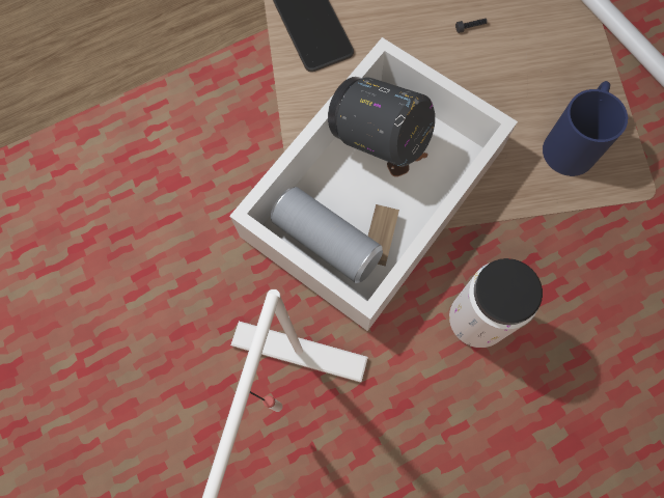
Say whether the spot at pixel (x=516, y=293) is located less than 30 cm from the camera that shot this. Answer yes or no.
no
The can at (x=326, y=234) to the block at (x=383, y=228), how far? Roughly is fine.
about 9 cm
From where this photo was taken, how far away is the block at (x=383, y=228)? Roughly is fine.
about 76 cm
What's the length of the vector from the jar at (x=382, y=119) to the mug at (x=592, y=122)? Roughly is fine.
about 29 cm
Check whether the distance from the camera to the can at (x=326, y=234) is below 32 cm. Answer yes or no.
no
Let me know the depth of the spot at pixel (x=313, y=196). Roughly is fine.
about 80 cm
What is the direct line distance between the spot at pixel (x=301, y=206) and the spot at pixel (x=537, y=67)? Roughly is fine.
about 40 cm
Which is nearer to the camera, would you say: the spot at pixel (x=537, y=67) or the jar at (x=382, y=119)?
the jar at (x=382, y=119)
